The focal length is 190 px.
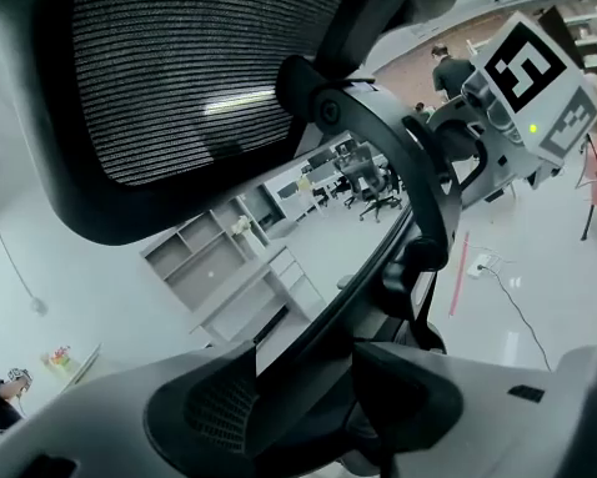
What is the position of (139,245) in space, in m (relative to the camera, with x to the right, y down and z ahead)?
(-1.144, 0.027, 1.139)

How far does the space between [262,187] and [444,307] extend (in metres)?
4.603

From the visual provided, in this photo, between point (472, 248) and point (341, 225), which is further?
point (341, 225)

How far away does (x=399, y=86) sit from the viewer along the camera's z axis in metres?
3.506

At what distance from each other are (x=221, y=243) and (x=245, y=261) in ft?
0.835

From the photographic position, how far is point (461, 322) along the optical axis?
788mm

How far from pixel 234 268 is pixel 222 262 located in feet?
0.364

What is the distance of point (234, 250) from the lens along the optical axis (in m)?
1.581

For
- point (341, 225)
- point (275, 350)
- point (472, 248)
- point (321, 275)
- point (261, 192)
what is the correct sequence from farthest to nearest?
1. point (261, 192)
2. point (341, 225)
3. point (321, 275)
4. point (275, 350)
5. point (472, 248)

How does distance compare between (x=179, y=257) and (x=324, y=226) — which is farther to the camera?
(x=324, y=226)

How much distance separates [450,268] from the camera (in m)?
1.129

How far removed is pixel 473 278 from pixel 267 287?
5.346 feet

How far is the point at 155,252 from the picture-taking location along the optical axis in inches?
48.75

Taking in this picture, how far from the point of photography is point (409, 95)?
3492 millimetres

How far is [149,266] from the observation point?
1148 millimetres

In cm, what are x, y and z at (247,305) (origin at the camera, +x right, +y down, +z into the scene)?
(-44.4, 57.1, 155.3)

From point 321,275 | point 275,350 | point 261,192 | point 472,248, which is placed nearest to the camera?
point 472,248

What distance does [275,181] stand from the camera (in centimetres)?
476.7

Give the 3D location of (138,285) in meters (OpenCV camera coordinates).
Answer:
(-1.166, 0.313, 1.116)

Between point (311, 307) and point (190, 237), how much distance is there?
1.170 m

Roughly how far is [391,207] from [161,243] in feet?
9.069

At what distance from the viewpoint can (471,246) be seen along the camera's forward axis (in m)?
1.151

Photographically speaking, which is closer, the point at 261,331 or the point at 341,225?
the point at 261,331
